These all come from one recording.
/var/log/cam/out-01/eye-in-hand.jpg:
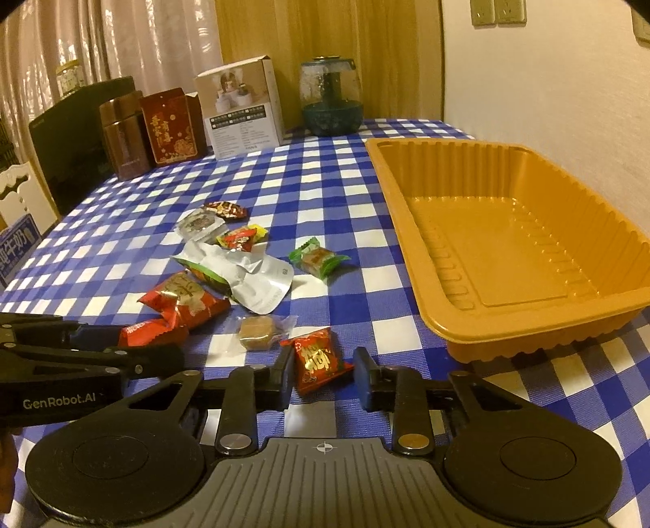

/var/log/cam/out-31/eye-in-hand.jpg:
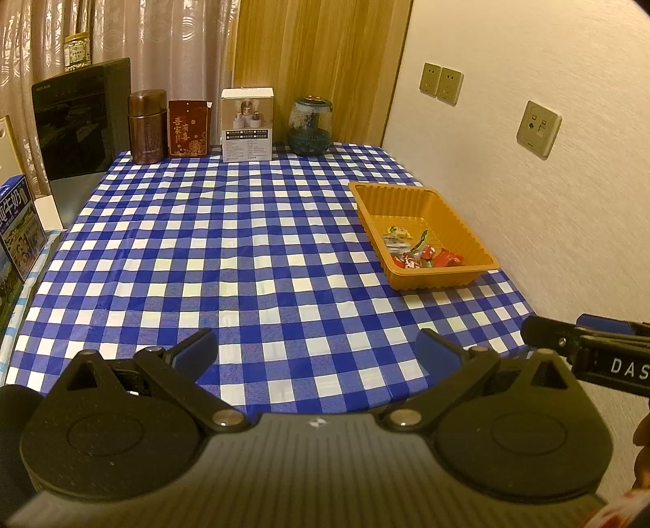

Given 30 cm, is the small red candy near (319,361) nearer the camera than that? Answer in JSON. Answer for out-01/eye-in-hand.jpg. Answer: {"value": true}
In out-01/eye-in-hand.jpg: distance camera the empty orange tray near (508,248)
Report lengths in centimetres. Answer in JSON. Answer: {"value_cm": 24.3}
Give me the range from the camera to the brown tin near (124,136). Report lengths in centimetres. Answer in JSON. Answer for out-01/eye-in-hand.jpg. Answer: {"value_cm": 49.5}
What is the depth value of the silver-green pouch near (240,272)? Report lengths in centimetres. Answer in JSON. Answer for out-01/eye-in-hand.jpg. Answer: {"value_cm": 22.2}
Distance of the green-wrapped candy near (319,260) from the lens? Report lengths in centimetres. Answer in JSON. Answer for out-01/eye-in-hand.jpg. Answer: {"value_cm": 23.3}
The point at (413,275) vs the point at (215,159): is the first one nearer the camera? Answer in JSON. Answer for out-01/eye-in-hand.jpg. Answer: {"value": true}
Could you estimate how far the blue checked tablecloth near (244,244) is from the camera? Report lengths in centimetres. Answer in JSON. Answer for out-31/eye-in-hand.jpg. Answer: {"value_cm": 51.3}
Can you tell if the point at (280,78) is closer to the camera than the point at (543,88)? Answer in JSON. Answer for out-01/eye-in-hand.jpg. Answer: {"value": false}
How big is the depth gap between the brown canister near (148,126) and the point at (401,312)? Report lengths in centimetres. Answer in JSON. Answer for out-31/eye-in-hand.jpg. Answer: {"value_cm": 21.3}
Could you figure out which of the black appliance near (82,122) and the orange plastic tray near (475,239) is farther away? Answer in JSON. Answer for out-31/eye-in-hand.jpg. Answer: {"value": "black appliance"}
